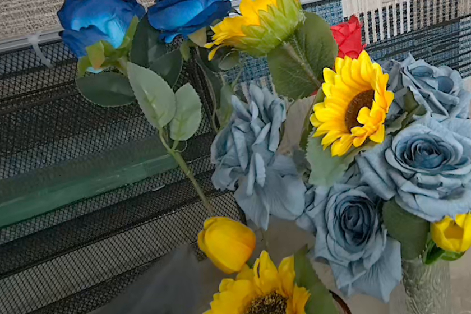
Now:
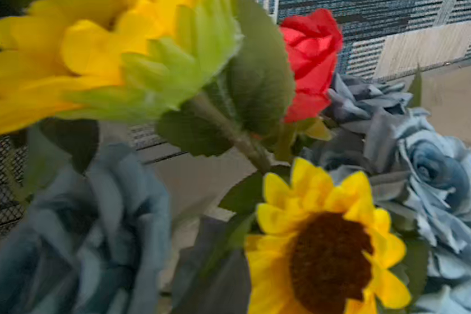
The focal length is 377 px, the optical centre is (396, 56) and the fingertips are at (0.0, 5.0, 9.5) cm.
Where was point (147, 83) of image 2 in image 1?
[267, 24]
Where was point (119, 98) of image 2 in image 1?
[258, 31]
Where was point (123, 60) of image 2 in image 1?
[258, 12]
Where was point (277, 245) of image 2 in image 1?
[336, 108]
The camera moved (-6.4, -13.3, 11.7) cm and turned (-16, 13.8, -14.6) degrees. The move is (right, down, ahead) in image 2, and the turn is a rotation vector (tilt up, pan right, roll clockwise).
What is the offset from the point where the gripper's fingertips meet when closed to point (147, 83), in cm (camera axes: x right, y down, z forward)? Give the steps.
Same point in image 1: (267, 24)
Lens distortion: small
Without the rotation = (267, 24) rotated by (16, -13.8, 14.6) degrees = (168, -152)
Disparity in y = -152 - 83 = -235 px
Pixels from centre = -152 - 56 = -208 px
Depth = (focal length * move down - pixels from centre * move ahead) / disparity = (377 * (-13.3) - (-208) * 11.7) / (-235) = (-5014.1 - (-2433.6)) / (-235) = -2580.5 / (-235) = 11.0 cm
Right of the camera = (x - centre x) * depth / focal length = (147 - 396) * 11.0 / 377 = -7.3 cm
Down from the camera = (y - centre y) * depth / focal length = (83 - 56) * 11.0 / 377 = 0.8 cm
From the fingertips = (right, down, depth) - fingertips = (-7.3, 0.8, 11.0) - (0.0, 5.0, 9.5) = (-7.3, -4.2, 1.5) cm
Is that point where the fingertips would close? no
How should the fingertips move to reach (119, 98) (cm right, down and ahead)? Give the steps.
Same point in image 1: (258, 31)
Lens distortion: small
Without the rotation = (258, 31) rotated by (16, -13.8, 14.6) degrees = (155, -146)
Disparity in y = -146 - 98 = -244 px
Pixels from centre = -146 - 56 = -202 px
Depth = (focal length * move down - pixels from centre * move ahead) / disparity = (377 * (-13.3) - (-202) * 11.7) / (-244) = (-5014.1 - (-2363.4)) / (-244) = -2650.7 / (-244) = 10.9 cm
Right of the camera = (x - centre x) * depth / focal length = (119 - 396) * 10.9 / 377 = -8.0 cm
Down from the camera = (y - centre y) * depth / focal length = (98 - 56) * 10.9 / 377 = 1.2 cm
From the fingertips = (right, down, depth) - fingertips = (-8.0, 1.2, 10.9) - (0.0, 5.0, 9.5) = (-8.0, -3.8, 1.4) cm
Is that point where the fingertips would close? no
